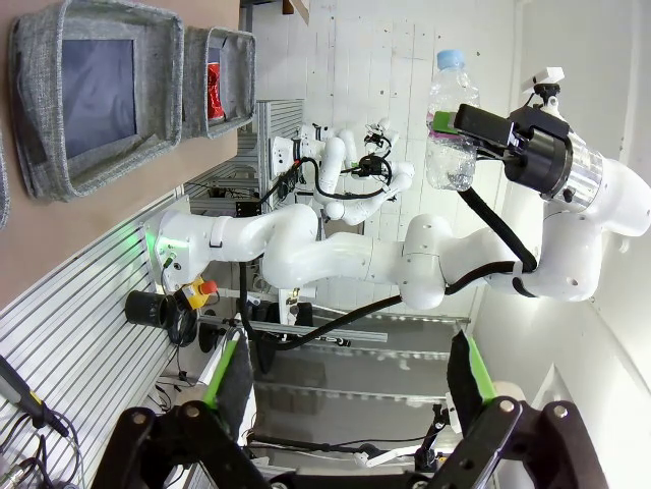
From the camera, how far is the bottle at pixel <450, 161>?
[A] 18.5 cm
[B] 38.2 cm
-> [B]
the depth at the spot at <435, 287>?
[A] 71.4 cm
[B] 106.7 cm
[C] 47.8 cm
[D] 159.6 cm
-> [A]
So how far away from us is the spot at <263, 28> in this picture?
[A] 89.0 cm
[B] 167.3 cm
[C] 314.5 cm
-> [C]
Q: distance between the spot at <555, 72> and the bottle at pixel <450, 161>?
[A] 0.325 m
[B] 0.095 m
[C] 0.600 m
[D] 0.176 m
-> [D]
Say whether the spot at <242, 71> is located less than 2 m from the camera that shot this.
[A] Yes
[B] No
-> [A]
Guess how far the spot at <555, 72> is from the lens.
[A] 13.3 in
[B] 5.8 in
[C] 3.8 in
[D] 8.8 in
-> [A]
